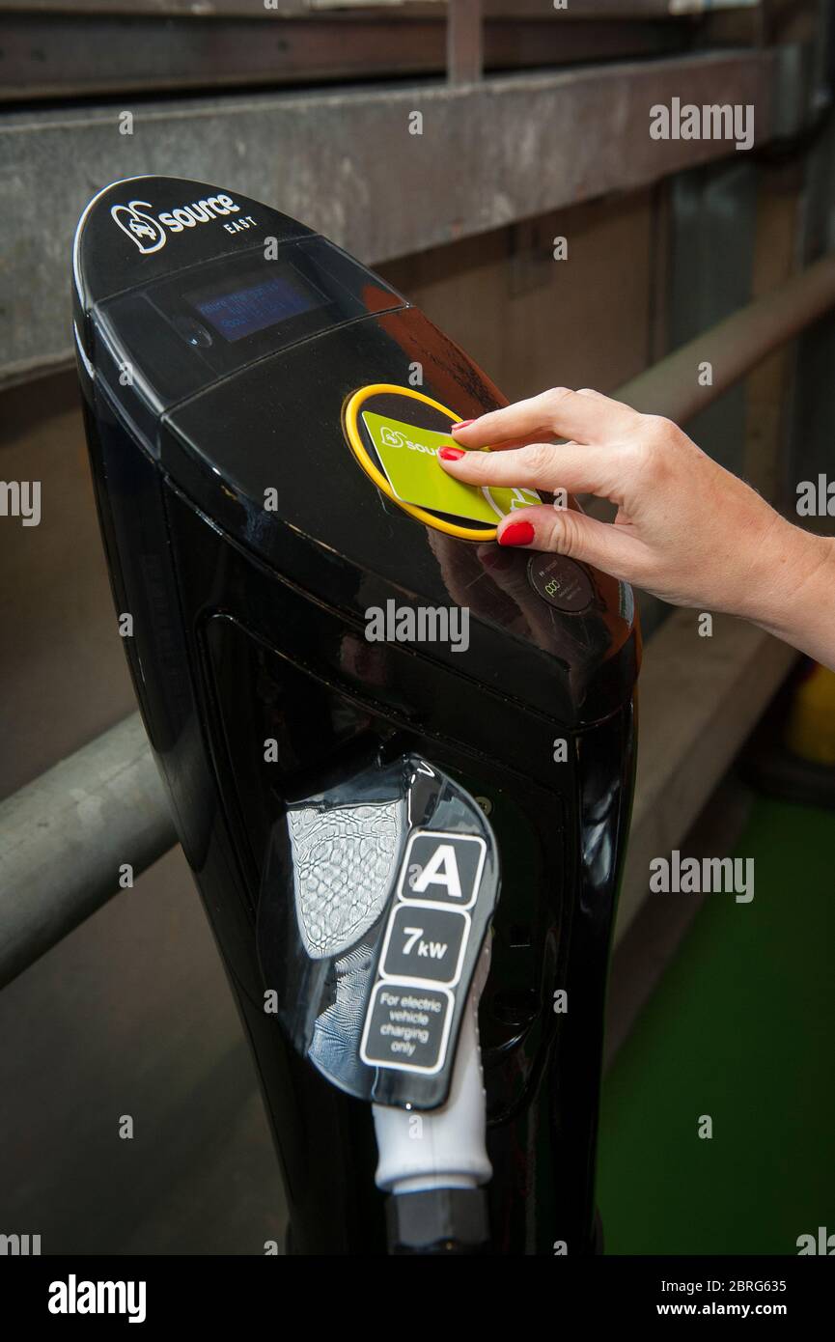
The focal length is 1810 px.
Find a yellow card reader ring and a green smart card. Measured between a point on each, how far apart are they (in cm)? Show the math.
Yellow card reader ring: at (414, 464), depth ~ 85.7 cm
Green smart card: at (431, 477), depth ~ 86.3 cm
Offset across the image ~ 1.0 cm
Depth offset = 86.3 - 85.7 = 0.6 cm
Distance = sqrt(offset across the image**2 + depth offset**2) = sqrt(1.0**2 + 0.6**2) = 1.2 cm
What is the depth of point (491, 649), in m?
0.83
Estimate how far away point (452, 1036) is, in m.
0.78
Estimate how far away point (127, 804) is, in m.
1.05
